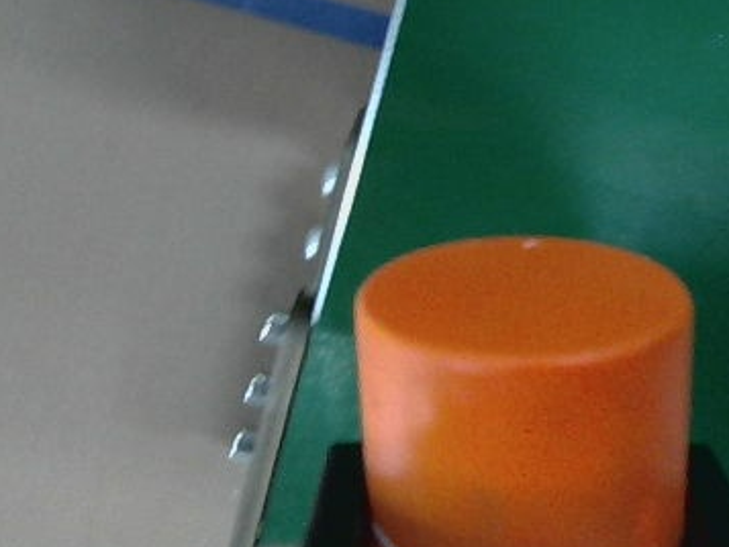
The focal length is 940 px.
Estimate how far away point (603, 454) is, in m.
0.120
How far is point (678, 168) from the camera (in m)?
0.201
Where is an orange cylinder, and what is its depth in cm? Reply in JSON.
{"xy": [523, 362], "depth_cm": 11.7}
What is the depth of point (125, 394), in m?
0.280
